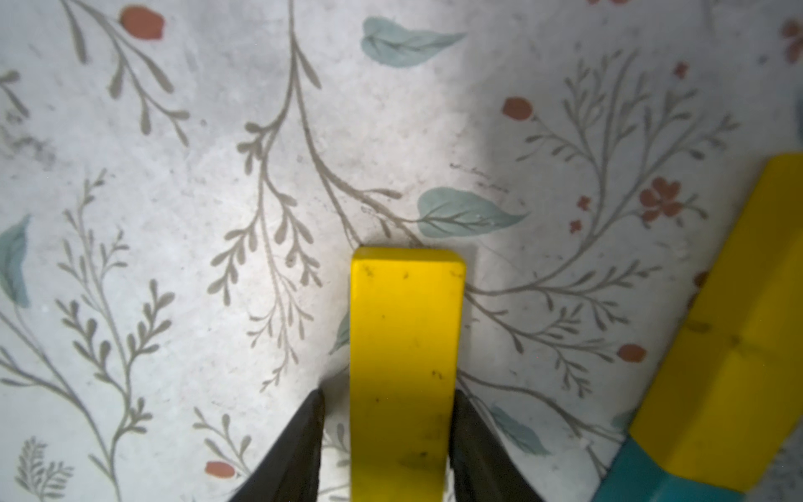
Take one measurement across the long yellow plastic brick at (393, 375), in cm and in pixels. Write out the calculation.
Real size ≈ 2.9 cm
Edge pixels: (350, 374), (455, 377)
Size in pixels = √((455 - 350)² + (377 - 374)²) = 105 px
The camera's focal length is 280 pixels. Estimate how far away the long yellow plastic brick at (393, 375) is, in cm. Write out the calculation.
Depth = focal length · real size / size in pixels = 280 · 2.9 / 105 = 7.7 cm
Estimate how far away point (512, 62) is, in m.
0.075
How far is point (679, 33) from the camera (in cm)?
7.4
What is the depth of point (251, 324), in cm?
8.9
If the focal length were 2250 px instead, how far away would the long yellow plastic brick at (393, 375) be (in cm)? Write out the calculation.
Depth = focal length · real size / size in pixels = 2250 · 2.9 / 105 = 62.1 cm
